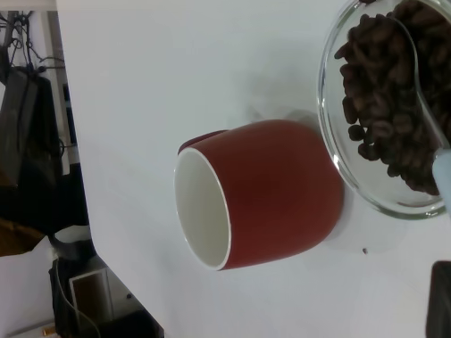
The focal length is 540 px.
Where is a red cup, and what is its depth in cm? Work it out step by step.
Location: (259, 192)
Endpoints: (243, 127), (274, 259)
Span in pixels = sqrt((274 - 243)**2 + (259 - 127)**2) = 136 px
Physical span ~ 8.6 cm
Depth = focal length * physical span / span in pixels = 540 * 8.6 / 136 = 34.1 cm
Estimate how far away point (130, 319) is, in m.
3.130
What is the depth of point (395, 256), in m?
0.331
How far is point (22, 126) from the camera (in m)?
1.369
